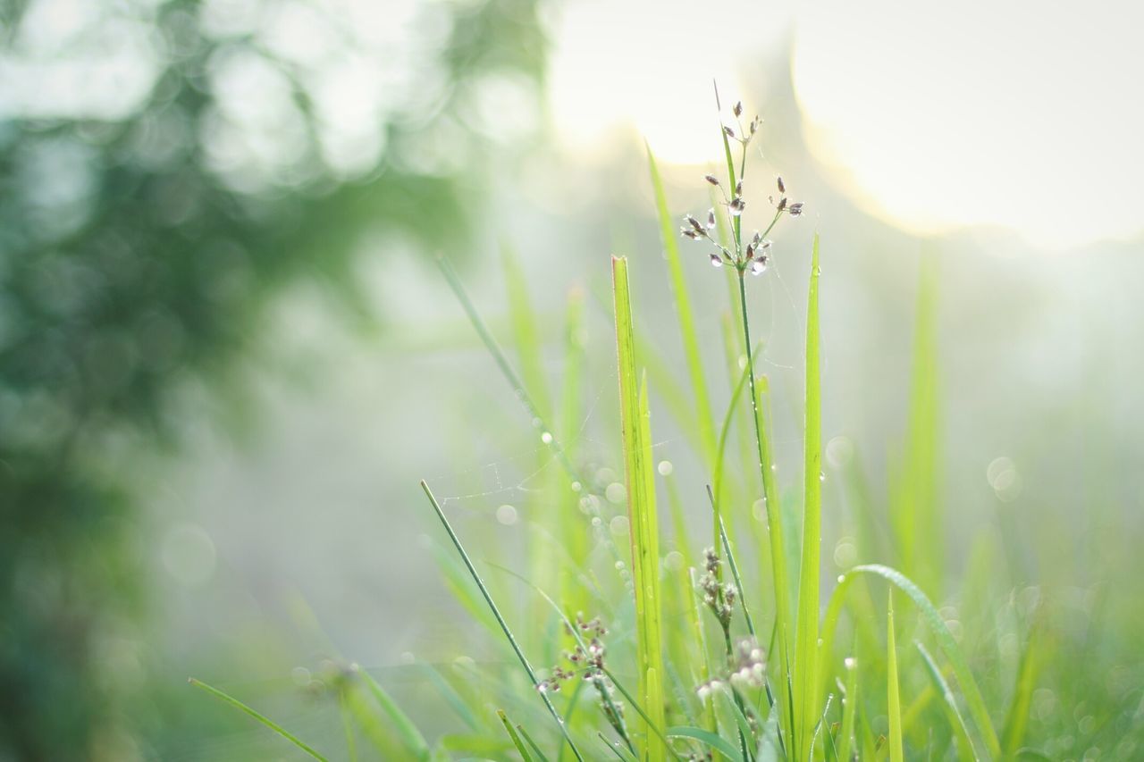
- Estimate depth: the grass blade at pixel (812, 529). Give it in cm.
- 28.5 cm
